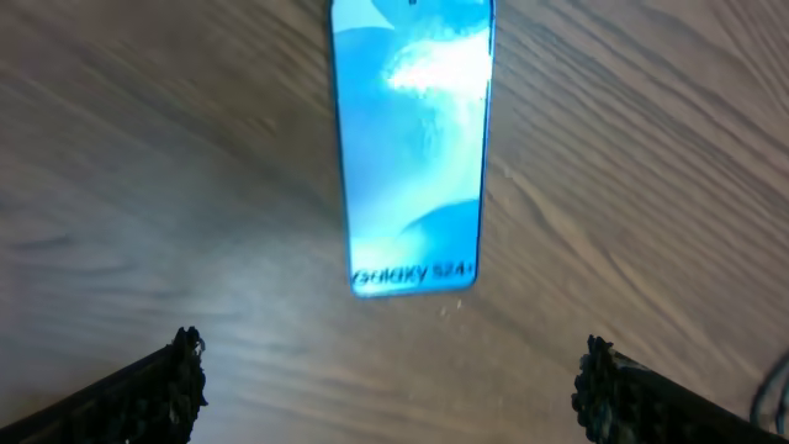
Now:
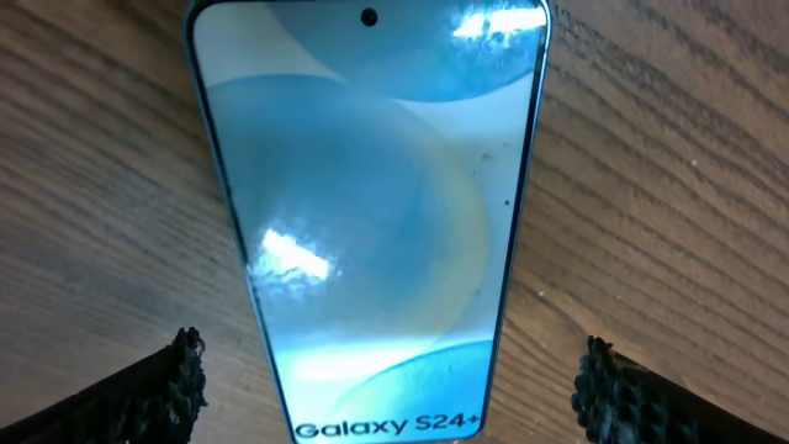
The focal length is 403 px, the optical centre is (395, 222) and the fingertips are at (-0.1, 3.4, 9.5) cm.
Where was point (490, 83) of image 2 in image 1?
[468, 32]
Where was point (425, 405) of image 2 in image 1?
[440, 252]
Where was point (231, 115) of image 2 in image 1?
[343, 51]
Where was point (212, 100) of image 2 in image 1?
[335, 41]
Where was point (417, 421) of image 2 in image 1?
[433, 269]
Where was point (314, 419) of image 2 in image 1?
[367, 266]
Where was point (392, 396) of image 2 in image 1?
[418, 244]
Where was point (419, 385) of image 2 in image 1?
[435, 235]
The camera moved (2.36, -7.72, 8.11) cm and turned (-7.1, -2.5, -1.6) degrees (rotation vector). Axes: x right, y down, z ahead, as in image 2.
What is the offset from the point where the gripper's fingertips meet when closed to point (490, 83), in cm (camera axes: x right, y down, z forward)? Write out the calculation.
In image 1: (468, 32)
Lens distortion: small
With the camera's turn undone = (468, 32) rotated by (7.1, 2.5, 1.6) degrees = (499, -33)
Parallax in y = -33 - 83 = -116 px
Pixels from centre = -33 - 222 = -255 px
Depth = (focal length · move down - pixels from centre · move ahead) / parallax = (403 · (-7.72) - (-255) · 8.11) / (-116) = (-3111.16 - (-2068.05)) / (-116) = -1043.11 / (-116) = 9.0 cm
Right of the camera = (x - centre x) · depth / focal length = (490 - 395) · 9.0 / 403 = 2.1 cm
Down from the camera = (y - centre y) · depth / focal length = (83 - 222) · 9.0 / 403 = -3.1 cm
Offset = (right, down, depth) - fingertips = (2.1, -3.1, 9.0) - (-0.1, 3.4, 9.5) = (2.2, -6.5, -0.5) cm
Would closing now pinch that exact spot? no
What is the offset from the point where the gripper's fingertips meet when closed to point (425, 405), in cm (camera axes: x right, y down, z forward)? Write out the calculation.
In image 1: (440, 252)
Lens distortion: small
With the camera's turn undone = (440, 252) rotated by (7.1, 2.5, 1.6) degrees = (458, 204)
Parallax in y = 204 - 405 = -201 px
Pixels from centre = 204 - 222 = -18 px
Depth = (focal length · move down - pixels from centre · move ahead) / parallax = (403 · (-7.72) - (-18) · 8.11) / (-201) = (-3111.16 - (-145.98)) / (-201) = -2965.18 / (-201) = 14.8 cm
Right of the camera = (x - centre x) · depth / focal length = (425 - 395) · 14.8 / 403 = 1.1 cm
Down from the camera = (y - centre y) · depth / focal length = (405 - 222) · 14.8 / 403 = 6.7 cm
Offset = (right, down, depth) - fingertips = (1.1, 6.7, 14.8) - (-0.1, 3.4, 9.5) = (1.2, 3.3, 5.3) cm
Would closing now pinch that exact spot? no
